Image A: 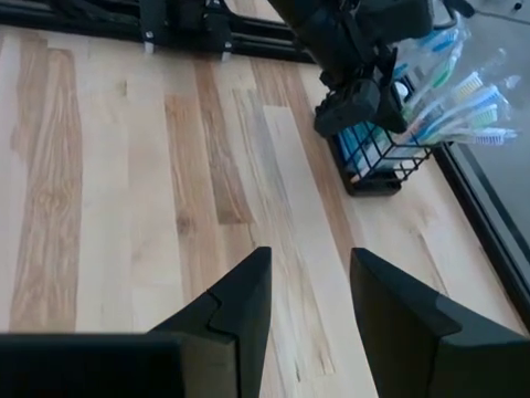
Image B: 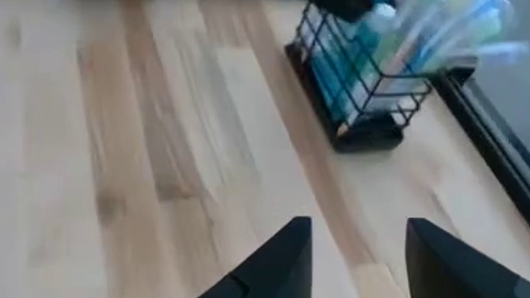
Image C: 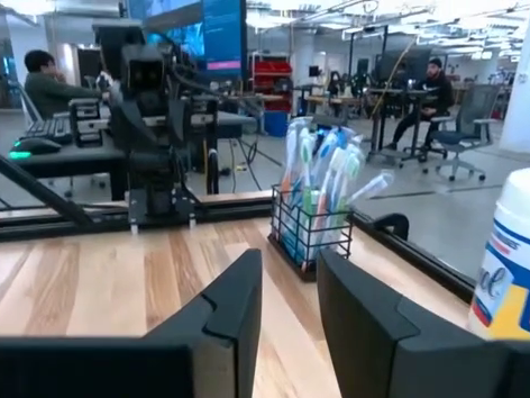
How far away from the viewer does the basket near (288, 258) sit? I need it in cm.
57.2 cm
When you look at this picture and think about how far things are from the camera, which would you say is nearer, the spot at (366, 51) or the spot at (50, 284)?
the spot at (50, 284)
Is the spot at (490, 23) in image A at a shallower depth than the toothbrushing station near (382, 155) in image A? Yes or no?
no
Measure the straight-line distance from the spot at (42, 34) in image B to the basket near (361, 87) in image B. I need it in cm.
29.4 cm
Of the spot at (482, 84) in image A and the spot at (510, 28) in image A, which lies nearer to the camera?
the spot at (482, 84) in image A
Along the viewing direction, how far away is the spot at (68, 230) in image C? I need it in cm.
64.1 cm
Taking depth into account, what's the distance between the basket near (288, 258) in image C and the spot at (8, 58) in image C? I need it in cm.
552.7 cm
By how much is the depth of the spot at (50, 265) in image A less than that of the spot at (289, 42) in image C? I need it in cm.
480.0 cm
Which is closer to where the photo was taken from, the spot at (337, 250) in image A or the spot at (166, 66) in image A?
the spot at (337, 250) in image A
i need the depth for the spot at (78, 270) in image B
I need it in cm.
31.6 cm
